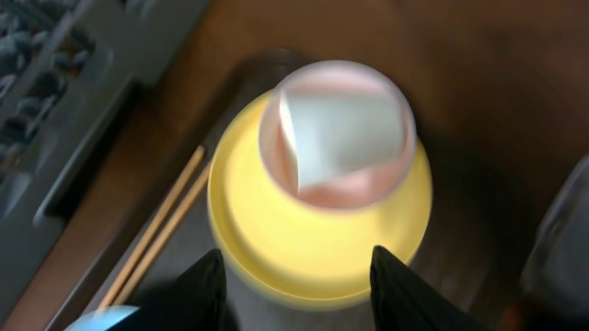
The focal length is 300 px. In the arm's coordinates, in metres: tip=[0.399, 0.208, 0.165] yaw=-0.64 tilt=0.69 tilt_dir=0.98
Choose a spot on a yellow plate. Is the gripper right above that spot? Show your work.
Yellow plate: at (297, 247)
Going straight down, the gripper lands at: (300, 254)
Offset right in the picture ≈ -0.002 m
Offset up in the picture ≈ 0.006 m
Picture right, in the arm's axes = (cos(yaw), sin(yaw)) = (cos(-0.64), sin(-0.64)) = (0.802, -0.597)
Picture up, in the arm's axes = (-sin(yaw), cos(yaw)) = (0.597, 0.802)
Move = offset right · picture right + offset up · picture up = -0.002 · (0.802, -0.597) + 0.006 · (0.597, 0.802) = (0.002, 0.006) m
Target = tip + move = (0.399, 0.208) + (0.002, 0.006) = (0.401, 0.214) m
Length of the move = √(0.002² + 0.006²) = 0.006 m
Lined up (within 0.02 m)? 0.006 < 0.02, so yes
